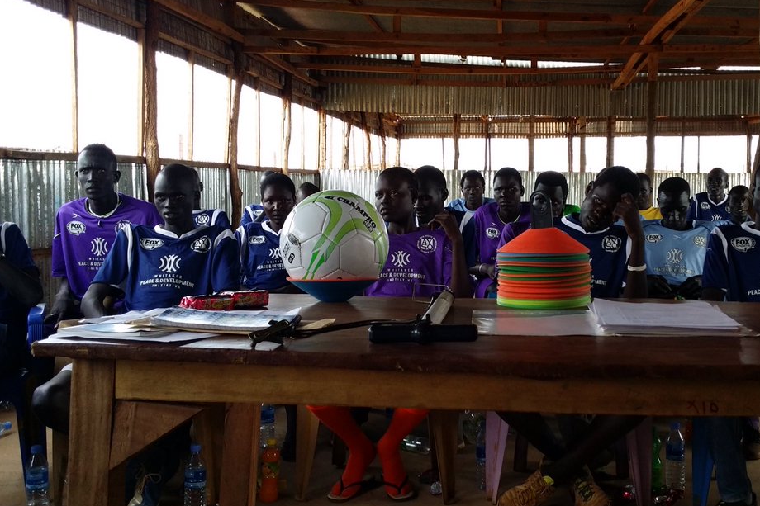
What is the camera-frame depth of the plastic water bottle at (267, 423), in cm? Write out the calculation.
Edges: (264, 404), (263, 448)
Real span across the view ≈ 25.5 cm
Span in pixels = √((264 - 263)² + (448 - 404)²) = 44 px
Focal length ≈ 670 px
Distance from the camera = focal length · real span / span in pixels = 670 · 25.5 / 44 = 388.3 cm
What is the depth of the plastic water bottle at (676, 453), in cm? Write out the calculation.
Edges: (675, 421), (675, 490)
Real span across the view ≈ 33.8 cm
Span in pixels = 490 - 421 = 69 px
Distance from the camera = focal length · real span / span in pixels = 670 · 33.8 / 69 = 328.2 cm
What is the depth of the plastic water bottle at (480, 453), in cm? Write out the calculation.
Edges: (480, 416), (480, 489)
Real span across the view ≈ 37.5 cm
Span in pixels = 489 - 416 = 73 px
Distance from the camera = focal length · real span / span in pixels = 670 · 37.5 / 73 = 344.2 cm
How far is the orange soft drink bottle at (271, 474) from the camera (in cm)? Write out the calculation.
Edges: (271, 438), (268, 503)
Real span across the view ≈ 31.0 cm
Span in pixels = √((271 - 268)² + (503 - 438)²) = 65 px
Distance from the camera = focal length · real span / span in pixels = 670 · 31.0 / 65 = 319.5 cm
